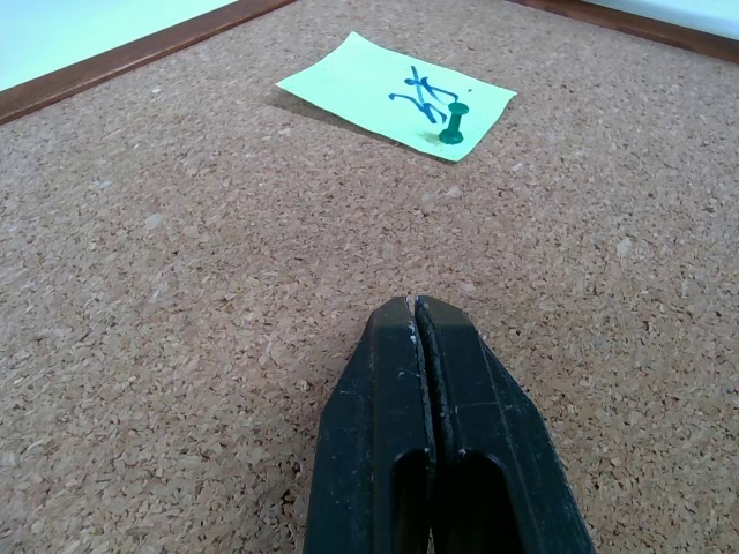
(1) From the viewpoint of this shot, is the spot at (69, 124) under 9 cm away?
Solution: No.
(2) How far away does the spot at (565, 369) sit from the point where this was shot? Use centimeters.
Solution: 10.1 cm.
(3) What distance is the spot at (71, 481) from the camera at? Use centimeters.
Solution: 8.4 cm.
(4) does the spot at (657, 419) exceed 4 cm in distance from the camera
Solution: Yes.
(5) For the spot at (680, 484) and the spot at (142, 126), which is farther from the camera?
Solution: The spot at (142, 126).
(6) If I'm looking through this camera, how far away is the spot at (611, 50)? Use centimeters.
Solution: 19.9 cm.
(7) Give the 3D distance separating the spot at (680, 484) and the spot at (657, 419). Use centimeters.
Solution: 1.3 cm.
